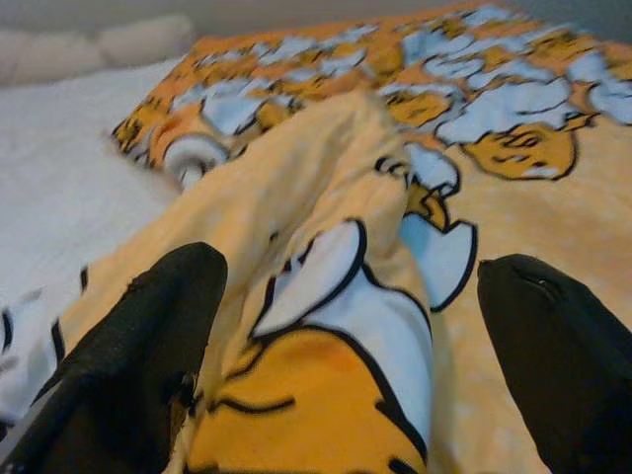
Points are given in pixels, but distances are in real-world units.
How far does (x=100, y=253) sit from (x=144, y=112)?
42.3 cm

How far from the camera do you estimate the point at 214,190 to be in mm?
353

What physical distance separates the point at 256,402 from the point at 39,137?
2.695ft

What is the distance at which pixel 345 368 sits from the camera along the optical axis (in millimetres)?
222

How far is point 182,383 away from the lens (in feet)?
0.249

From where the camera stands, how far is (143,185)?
0.554 meters

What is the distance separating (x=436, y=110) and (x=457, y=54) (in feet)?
0.913

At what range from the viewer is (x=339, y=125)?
0.413 meters

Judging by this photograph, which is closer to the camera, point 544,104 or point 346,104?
point 346,104

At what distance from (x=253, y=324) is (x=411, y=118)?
411mm

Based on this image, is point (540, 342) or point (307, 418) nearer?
point (540, 342)

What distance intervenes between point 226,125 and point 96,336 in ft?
1.433

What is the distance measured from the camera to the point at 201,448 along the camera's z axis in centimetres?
22.8

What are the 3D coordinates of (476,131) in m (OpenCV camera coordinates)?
(0.195, -0.132, 0.489)

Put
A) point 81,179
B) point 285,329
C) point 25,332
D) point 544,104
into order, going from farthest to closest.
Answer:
point 81,179
point 544,104
point 25,332
point 285,329

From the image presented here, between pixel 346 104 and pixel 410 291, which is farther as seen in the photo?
pixel 346 104

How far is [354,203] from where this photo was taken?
0.330 m

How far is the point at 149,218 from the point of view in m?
0.480

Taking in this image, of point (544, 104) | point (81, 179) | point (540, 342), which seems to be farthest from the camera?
point (81, 179)

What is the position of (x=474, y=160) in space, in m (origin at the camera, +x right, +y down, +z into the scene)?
(0.172, -0.087, 0.438)

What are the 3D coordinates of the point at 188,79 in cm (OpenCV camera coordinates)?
(-29.3, -36.6, 91.5)

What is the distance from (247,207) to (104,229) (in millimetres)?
255

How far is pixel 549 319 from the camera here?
74mm
